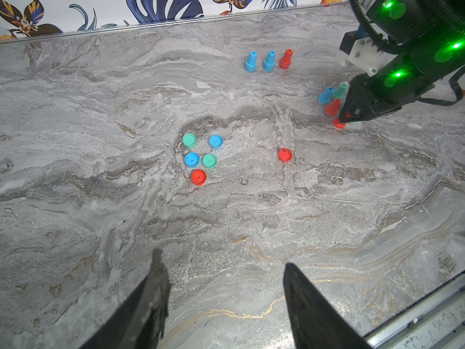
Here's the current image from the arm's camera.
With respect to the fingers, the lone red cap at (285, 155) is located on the right.
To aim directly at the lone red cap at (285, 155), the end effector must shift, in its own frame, down.
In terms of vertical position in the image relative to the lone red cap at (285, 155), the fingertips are further down.
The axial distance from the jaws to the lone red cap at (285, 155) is 28.3 centimetres.
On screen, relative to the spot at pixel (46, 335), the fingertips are higher.
